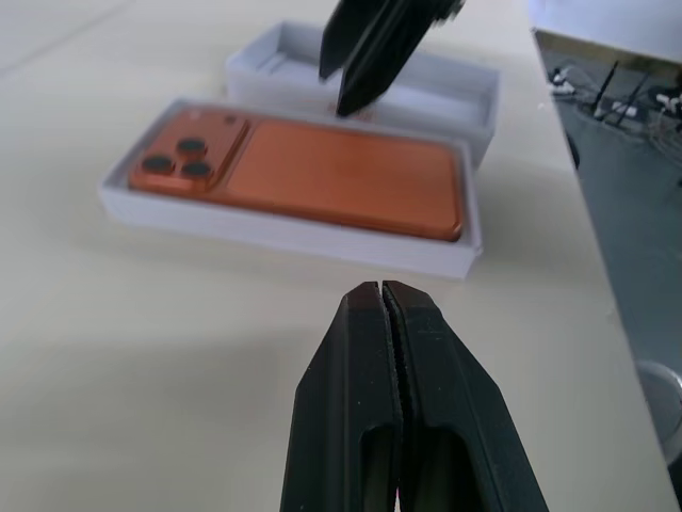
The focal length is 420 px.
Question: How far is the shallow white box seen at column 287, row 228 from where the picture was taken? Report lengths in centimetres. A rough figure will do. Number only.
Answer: 19

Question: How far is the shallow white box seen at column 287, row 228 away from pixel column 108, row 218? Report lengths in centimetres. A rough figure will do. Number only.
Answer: 8

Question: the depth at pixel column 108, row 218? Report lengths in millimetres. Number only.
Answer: 192

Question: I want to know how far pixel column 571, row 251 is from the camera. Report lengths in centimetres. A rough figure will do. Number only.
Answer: 21

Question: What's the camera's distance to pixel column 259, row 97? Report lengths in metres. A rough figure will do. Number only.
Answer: 0.27

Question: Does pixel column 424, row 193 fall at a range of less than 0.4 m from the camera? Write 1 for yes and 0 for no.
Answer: 1

